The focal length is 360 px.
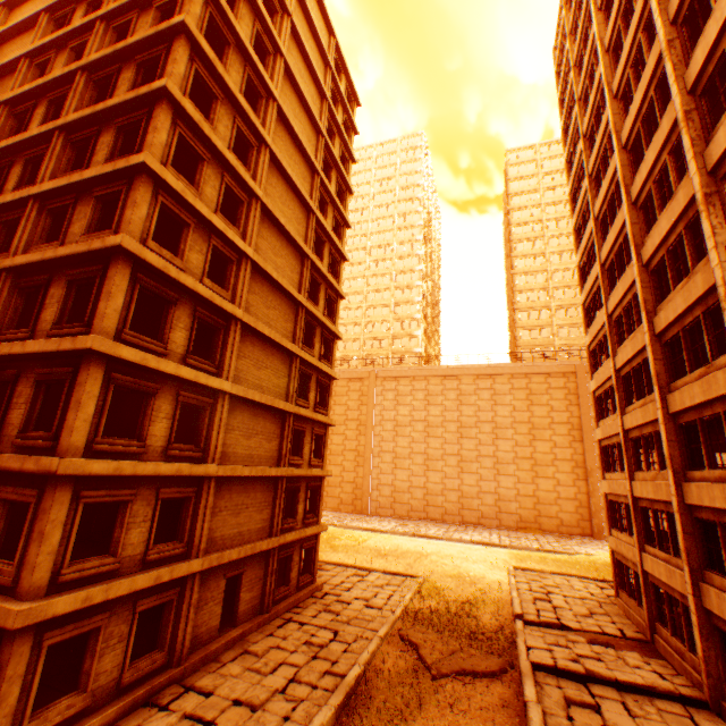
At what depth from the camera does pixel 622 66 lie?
1598cm

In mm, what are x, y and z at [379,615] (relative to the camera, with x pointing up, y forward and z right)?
(-12168, 17500, 793)

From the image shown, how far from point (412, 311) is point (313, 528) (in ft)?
151

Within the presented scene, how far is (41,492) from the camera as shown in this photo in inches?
351

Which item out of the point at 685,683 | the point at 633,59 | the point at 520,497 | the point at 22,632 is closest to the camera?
the point at 22,632

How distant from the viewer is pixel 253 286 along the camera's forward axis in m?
16.5

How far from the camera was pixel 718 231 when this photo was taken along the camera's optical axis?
977cm

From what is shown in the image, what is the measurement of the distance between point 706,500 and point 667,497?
8.91ft

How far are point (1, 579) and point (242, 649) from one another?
8.51 meters

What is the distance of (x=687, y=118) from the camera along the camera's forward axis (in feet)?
35.7

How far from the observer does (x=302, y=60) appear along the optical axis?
21.9 m

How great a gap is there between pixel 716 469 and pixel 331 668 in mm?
13708

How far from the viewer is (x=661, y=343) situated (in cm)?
1359

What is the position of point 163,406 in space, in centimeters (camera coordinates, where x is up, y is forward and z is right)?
(-141, 1176, -645)

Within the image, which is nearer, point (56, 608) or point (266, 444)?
point (56, 608)

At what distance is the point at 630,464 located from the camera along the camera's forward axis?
1714cm

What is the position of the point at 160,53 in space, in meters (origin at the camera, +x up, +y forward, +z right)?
(11.22, 13.18, -7.35)

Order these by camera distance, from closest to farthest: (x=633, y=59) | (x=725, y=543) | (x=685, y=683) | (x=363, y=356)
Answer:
(x=725, y=543) → (x=685, y=683) → (x=633, y=59) → (x=363, y=356)

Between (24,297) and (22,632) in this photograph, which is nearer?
(22,632)

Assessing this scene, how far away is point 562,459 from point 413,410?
17.4m

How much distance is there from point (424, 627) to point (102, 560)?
42.4ft

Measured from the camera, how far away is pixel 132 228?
10.8 m

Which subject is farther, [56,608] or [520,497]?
[520,497]
